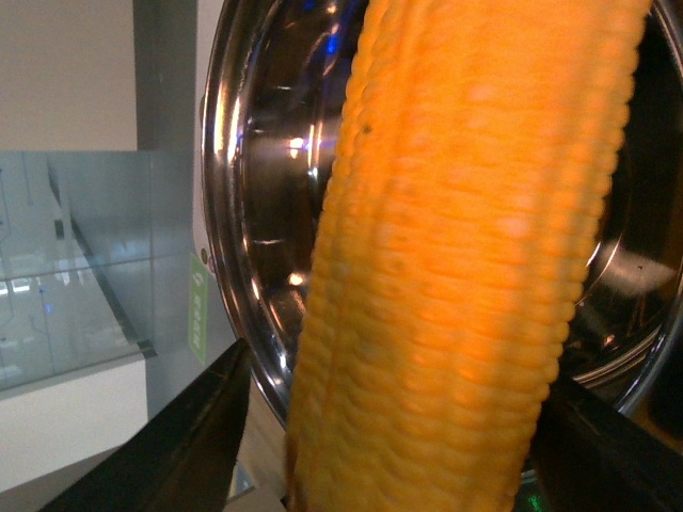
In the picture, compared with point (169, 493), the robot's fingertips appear higher.
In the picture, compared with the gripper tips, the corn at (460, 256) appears higher.
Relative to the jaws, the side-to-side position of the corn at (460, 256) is 1 centimetre right.
